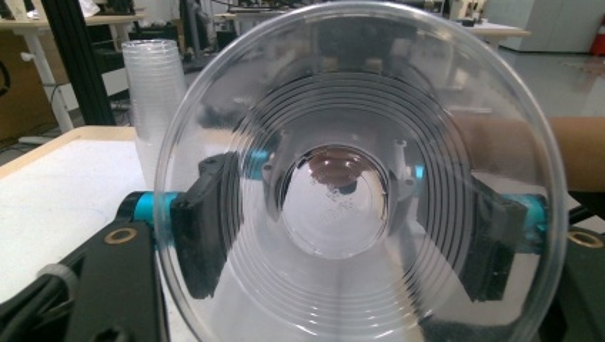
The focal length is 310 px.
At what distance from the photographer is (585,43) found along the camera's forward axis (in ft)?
13.620

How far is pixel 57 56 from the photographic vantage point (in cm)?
170.2

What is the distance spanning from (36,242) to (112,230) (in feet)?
1.100

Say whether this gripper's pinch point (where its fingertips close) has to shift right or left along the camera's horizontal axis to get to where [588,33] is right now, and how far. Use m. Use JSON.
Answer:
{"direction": "right", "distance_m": 3.783}

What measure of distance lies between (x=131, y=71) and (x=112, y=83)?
2274 mm

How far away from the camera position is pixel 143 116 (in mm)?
302

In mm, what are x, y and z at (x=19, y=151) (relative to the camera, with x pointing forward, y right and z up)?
(1820, -1679, 115)

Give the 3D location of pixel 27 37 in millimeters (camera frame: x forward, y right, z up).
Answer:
(1565, -1397, 679)

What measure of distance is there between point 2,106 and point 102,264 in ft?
8.188

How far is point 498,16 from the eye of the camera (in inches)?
161.75

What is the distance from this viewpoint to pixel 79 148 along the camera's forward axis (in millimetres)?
503

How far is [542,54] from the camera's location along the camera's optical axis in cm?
426.7

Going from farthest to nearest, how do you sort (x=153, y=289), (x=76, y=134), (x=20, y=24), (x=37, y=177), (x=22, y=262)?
1. (x=20, y=24)
2. (x=76, y=134)
3. (x=37, y=177)
4. (x=22, y=262)
5. (x=153, y=289)

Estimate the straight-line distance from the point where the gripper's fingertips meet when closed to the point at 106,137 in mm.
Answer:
597

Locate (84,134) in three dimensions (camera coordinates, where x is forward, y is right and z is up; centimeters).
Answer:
(59.5, -42.2, 7.1)

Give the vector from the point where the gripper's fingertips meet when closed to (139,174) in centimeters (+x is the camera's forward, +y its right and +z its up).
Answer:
(31.9, -23.9, 0.3)

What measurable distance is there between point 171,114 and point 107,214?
0.485 ft

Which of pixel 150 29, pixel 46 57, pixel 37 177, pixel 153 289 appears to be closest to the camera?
pixel 153 289

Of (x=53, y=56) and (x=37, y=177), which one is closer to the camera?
(x=37, y=177)

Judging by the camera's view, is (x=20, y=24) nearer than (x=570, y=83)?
Yes

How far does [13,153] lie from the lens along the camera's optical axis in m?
1.801

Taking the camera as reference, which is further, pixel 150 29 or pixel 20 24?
pixel 150 29

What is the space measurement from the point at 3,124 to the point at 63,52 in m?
1.223

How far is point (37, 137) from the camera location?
1.867 metres

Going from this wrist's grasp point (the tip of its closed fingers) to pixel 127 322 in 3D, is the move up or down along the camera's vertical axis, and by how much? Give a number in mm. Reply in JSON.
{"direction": "down", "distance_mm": 17}

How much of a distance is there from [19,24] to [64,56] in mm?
726

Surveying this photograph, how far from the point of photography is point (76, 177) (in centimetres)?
42.5
